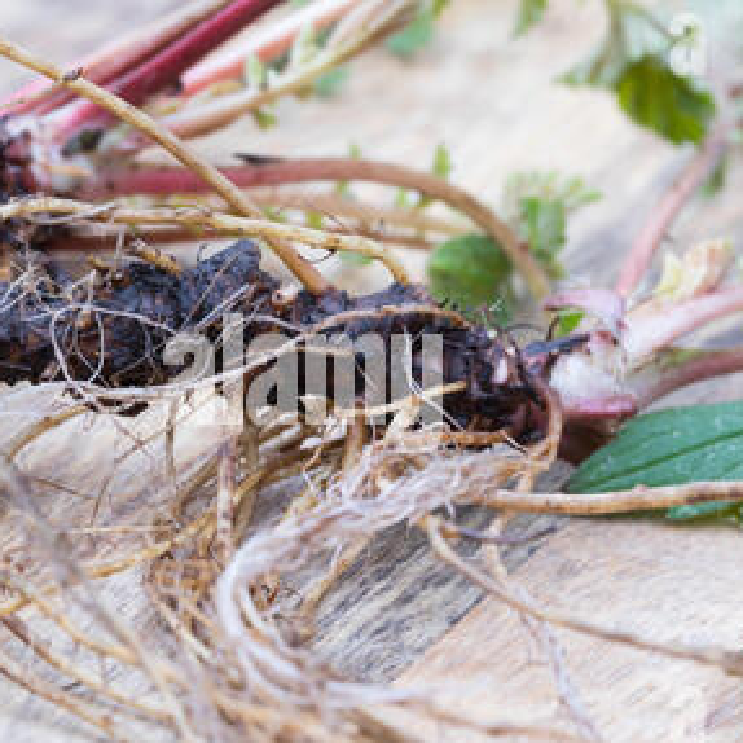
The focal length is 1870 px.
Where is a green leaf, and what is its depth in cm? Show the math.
Pixel: (544, 213)
Edges: (544, 174), (555, 278)
Size in the image = √((555 - 544)² + (278 - 174)²) = 105 px
Real size ≈ 1.2 cm
Distance = focal length × real size / size in the image = 1870 × 1.2 / 105 = 21.4 cm
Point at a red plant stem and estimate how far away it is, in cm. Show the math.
Pixel: (671, 210)
Edges: (617, 291), (726, 128)
Size in the image = √((726 - 617)² + (291 - 128)²) = 196 px
Real size ≈ 2.1 cm
Distance = focal length × real size / size in the image = 1870 × 2.1 / 196 = 20.0 cm
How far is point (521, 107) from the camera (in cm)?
25.4
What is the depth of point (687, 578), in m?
0.163
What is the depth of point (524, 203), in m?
0.207
